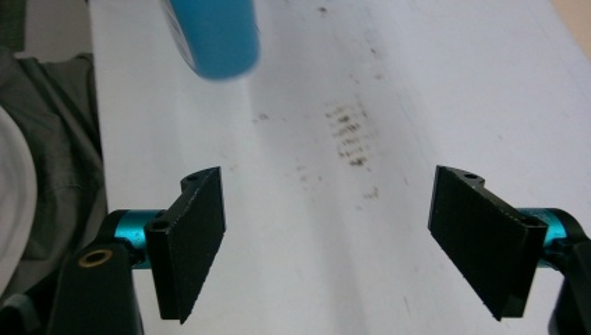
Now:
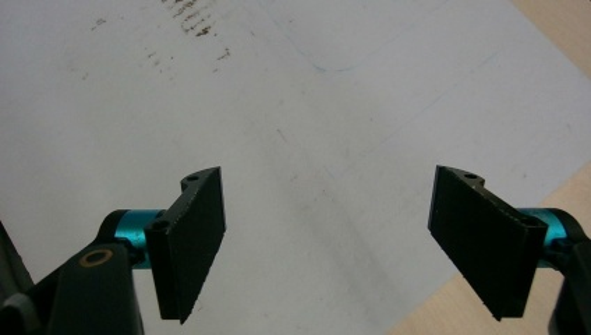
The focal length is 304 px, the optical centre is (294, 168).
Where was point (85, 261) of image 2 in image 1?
on the gripper
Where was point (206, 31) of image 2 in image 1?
[361, 162]
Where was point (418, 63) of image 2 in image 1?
hidden
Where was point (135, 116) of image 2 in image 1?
[268, 226]
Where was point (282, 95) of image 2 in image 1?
[418, 260]
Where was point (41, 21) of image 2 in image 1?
[211, 98]
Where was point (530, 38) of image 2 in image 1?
out of view
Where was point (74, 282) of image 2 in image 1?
on the gripper
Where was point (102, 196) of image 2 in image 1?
[212, 297]
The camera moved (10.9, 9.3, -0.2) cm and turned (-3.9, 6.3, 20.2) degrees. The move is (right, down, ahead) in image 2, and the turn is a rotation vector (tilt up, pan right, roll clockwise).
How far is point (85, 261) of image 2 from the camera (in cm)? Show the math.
Same point in image 1: it moves with the camera, so can't triangulate
Depth by eye ≈ 6.0 cm
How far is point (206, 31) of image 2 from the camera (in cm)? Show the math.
Same point in image 1: (361, 162)
Lens distortion: small
Without the rotation = (361, 162) rotated by (3.9, -6.3, -20.2) degrees = (318, 125)
Disparity in x = 318 - 206 = 112 px
Pixels from centre = 318 - 294 = 24 px
Depth = (focal length · move right - pixels from centre · move ahead) / disparity = (304 · 10.9 - 24 · (-0.2)) / 112 = (3313.6 - (-4.8)) / 112 = 3318.4 / 112 = 29.6 cm
